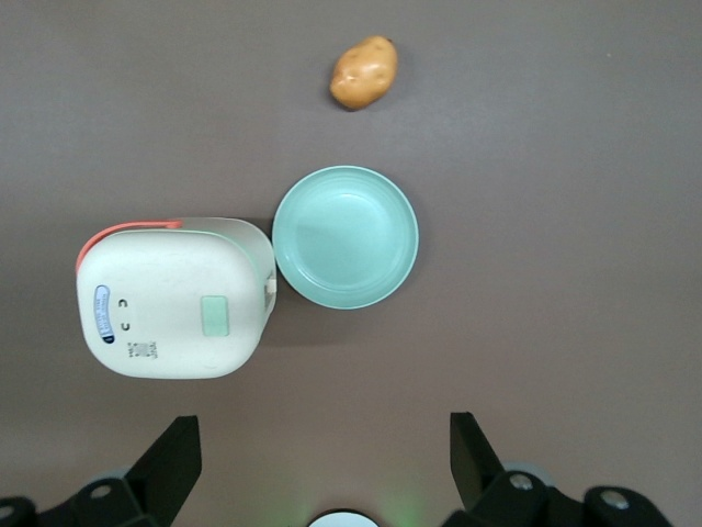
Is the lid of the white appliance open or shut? Shut
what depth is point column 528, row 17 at 536 millimetres
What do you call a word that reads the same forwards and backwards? A word that reads the same both ways is called a palindrome.
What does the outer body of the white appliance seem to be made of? Smooth plastic
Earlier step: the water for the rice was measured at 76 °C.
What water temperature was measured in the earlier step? The water was measured at 76 °C.
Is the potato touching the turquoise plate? No, the potato is lying apart from the plate.
